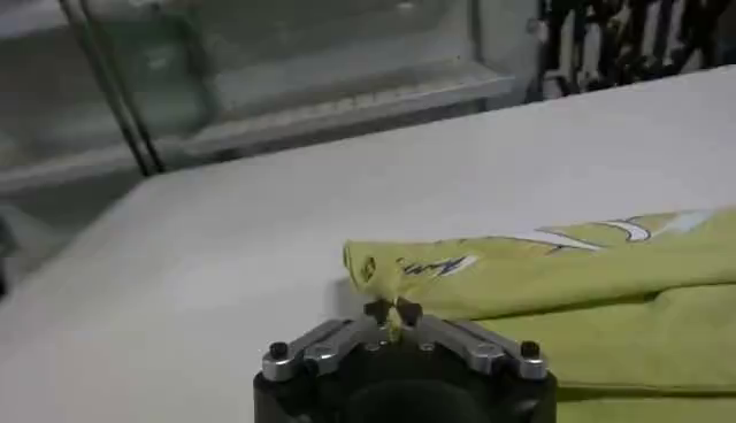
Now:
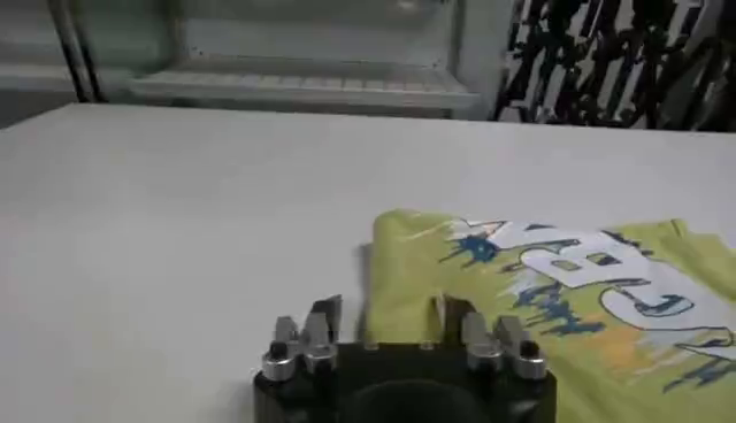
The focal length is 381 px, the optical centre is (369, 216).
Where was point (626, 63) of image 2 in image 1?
[665, 4]
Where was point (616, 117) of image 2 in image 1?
[667, 61]
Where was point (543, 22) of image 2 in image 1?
out of view
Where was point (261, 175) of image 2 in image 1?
[344, 206]
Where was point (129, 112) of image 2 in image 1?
[199, 173]
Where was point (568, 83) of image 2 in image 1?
[608, 39]
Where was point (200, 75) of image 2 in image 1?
[240, 123]
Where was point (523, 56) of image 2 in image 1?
[550, 25]
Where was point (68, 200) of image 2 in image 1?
[182, 269]
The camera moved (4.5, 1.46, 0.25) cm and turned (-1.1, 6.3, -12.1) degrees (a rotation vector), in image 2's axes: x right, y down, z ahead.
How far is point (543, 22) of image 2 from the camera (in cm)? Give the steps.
Match in image 1: out of view, so can't triangulate
Estimated depth ~ 110.9 cm
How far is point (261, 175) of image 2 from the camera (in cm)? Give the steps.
Match in image 1: (344, 206)
Lens distortion: small
With the camera's turn undone = (344, 206) rotated by (1.1, -6.3, 12.1) degrees = (305, 189)
Disparity in x = 305 - 261 = 44 px
Pixels from centre = 305 - 369 = -64 px
Depth = (focal length * move right - pixels from centre * move ahead) / disparity = (381 * 4.5 - (-64) * 0.25) / 44 = (1714.5 - (-16)) / 44 = 1730.5 / 44 = 39.3 cm
